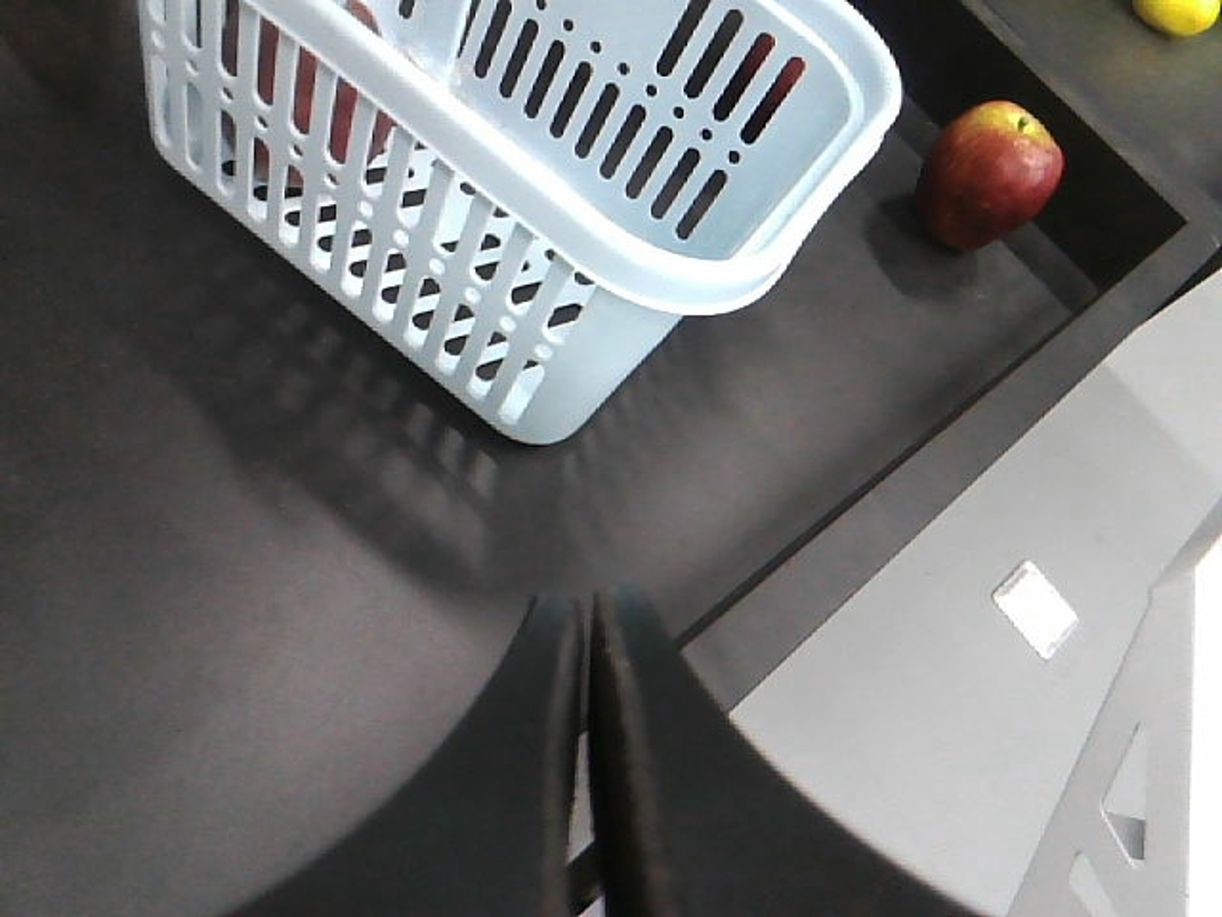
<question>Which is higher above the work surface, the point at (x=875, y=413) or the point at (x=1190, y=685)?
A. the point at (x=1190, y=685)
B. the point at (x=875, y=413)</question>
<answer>A.</answer>
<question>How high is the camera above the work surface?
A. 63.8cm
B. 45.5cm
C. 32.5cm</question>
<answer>C.</answer>
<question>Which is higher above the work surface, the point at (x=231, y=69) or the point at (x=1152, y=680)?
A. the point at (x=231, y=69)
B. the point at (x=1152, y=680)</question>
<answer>A.</answer>
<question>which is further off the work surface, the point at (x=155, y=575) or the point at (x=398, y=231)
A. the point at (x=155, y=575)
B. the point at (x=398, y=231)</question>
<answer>B.</answer>
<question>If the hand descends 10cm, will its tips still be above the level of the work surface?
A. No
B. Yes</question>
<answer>B.</answer>
